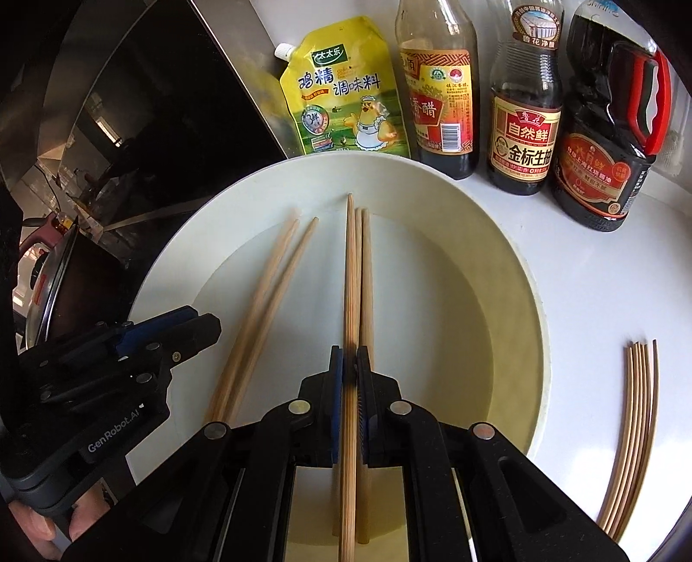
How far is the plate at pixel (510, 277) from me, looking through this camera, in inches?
4.3 in
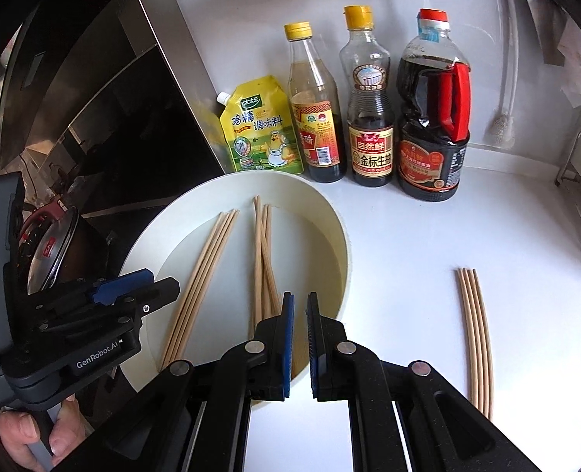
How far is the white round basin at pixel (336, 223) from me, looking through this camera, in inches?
8.8 in
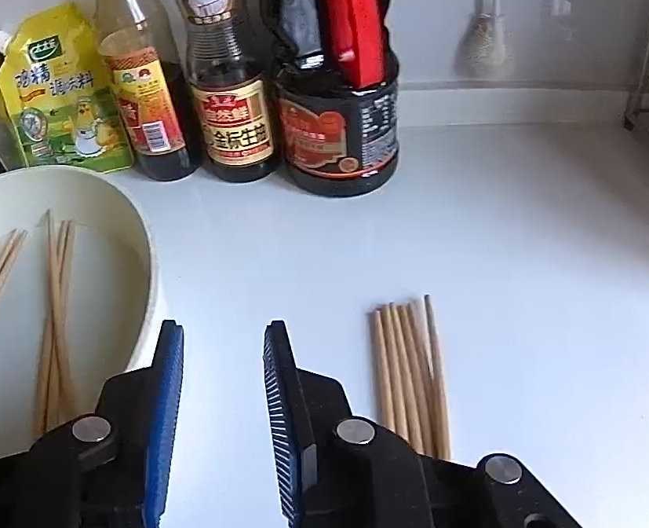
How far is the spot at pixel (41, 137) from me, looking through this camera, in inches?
16.3 in
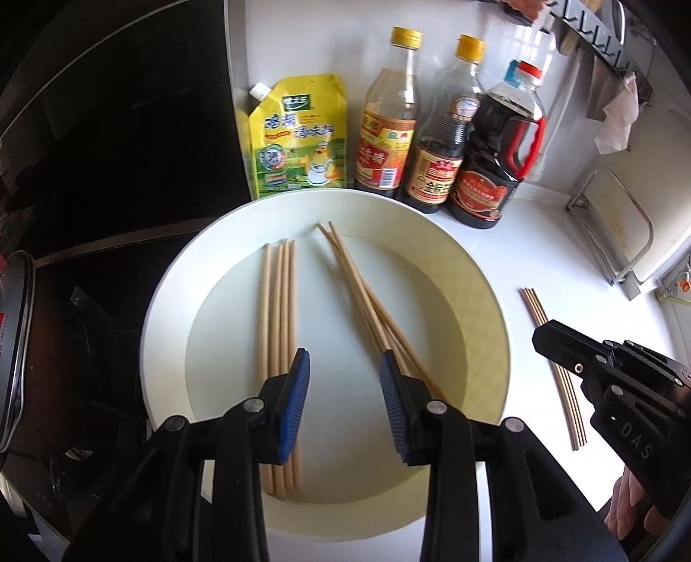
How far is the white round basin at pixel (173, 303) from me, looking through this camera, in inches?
7.6 in
